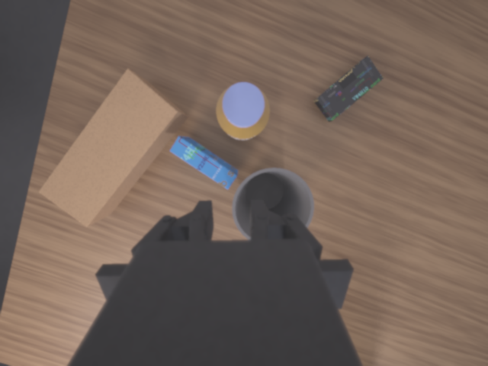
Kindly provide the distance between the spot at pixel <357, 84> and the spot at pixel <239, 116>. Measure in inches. 6.8 inches
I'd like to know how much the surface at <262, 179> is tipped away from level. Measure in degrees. 0 degrees
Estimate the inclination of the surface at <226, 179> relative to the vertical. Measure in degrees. 90 degrees
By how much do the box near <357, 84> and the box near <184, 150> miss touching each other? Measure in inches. 4.9 inches
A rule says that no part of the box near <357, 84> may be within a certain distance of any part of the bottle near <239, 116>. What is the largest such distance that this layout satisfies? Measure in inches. 2.5 inches
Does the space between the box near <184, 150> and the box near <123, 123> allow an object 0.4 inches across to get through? yep
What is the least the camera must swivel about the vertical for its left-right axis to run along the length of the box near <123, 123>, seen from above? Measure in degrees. 49 degrees
